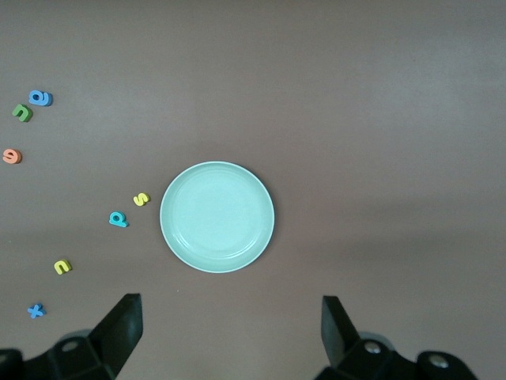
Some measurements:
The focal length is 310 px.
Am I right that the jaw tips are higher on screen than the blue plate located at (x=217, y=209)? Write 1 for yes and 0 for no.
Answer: 0
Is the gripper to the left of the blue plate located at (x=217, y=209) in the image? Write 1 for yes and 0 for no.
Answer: 0
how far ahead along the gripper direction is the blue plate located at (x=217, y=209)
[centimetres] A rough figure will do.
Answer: 39
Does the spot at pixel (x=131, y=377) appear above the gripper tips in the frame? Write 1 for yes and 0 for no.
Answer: 0
